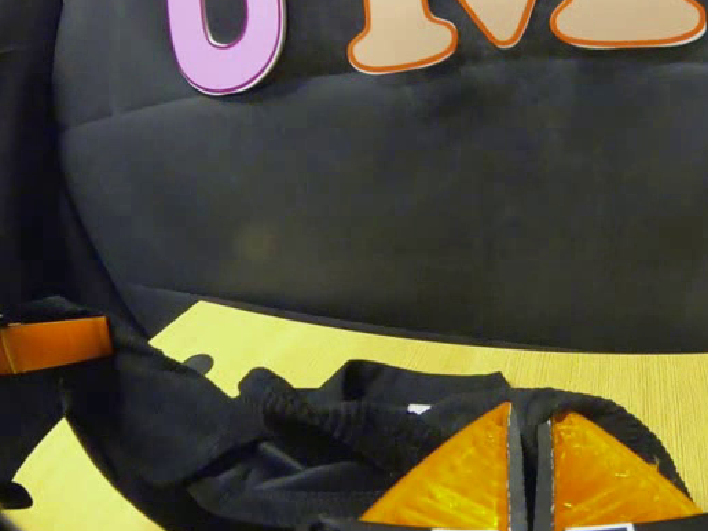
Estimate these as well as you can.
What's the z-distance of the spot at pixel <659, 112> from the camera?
Estimated at 32.0 cm.
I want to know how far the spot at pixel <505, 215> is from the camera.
45.6 cm, roughly.
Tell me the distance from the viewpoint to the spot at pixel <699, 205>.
I'd say 33.7 cm.
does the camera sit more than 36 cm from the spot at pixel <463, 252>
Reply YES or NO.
YES
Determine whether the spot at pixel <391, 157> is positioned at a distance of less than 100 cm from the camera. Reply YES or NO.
YES
